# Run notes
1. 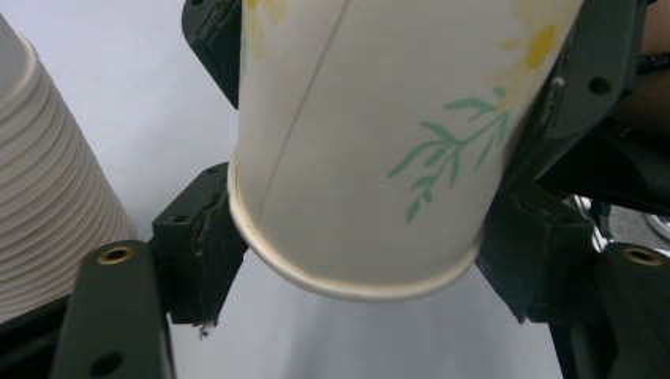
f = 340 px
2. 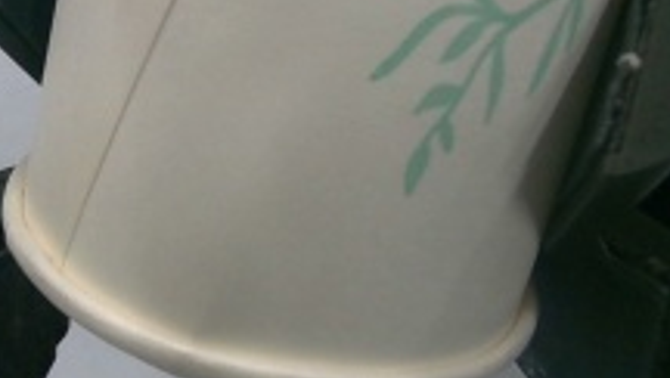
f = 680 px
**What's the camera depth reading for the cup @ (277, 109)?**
The cup @ (277, 109) sits about 2.2 inches away.

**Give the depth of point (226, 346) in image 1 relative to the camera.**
About 6.0 inches.

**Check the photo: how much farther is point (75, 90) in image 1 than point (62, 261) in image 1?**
It's 4.3 inches deeper.

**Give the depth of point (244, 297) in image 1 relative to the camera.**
Roughly 6.6 inches.

